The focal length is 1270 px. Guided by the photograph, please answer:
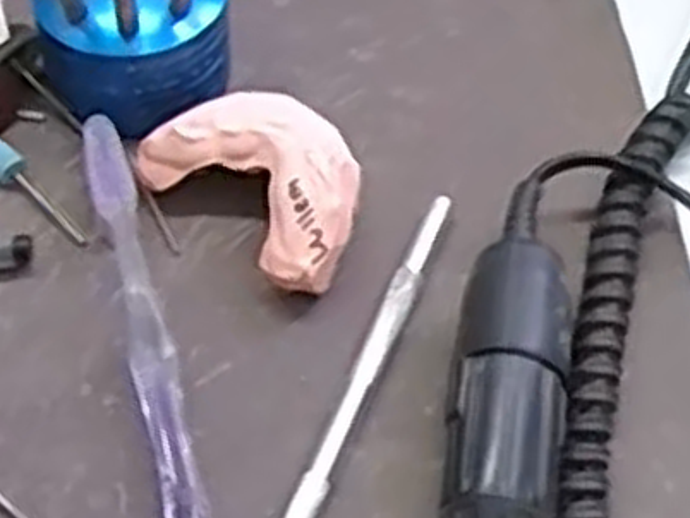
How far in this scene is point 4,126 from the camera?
1.268 feet

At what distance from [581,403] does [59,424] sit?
0.14 metres

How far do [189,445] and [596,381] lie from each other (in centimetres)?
10.6

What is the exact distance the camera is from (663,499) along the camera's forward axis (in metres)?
0.33

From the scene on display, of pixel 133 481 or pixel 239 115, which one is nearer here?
pixel 133 481

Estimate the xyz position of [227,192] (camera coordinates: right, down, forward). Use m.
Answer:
(-0.035, -0.020, 0.379)

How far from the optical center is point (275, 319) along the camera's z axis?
1.157 ft

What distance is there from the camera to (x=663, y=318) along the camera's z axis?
1.158 feet

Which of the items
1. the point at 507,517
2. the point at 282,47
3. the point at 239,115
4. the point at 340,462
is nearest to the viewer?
the point at 507,517

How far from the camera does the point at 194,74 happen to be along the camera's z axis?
380 mm

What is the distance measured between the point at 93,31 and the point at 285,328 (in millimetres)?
106

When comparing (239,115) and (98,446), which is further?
(239,115)

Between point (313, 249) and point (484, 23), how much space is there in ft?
0.40

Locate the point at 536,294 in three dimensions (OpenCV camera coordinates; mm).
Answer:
(49, 9, 330)

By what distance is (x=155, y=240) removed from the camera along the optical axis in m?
0.36

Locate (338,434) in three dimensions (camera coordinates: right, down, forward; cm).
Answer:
(-0.2, 4.5, 32.9)

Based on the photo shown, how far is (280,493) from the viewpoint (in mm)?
319

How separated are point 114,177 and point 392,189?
0.08m

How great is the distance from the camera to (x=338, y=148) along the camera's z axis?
1.173 feet

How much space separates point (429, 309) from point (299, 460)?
6.0 cm

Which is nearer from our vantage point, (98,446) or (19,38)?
(98,446)

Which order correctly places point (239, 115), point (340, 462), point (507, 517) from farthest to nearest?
1. point (239, 115)
2. point (340, 462)
3. point (507, 517)

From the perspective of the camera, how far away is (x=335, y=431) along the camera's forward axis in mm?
329
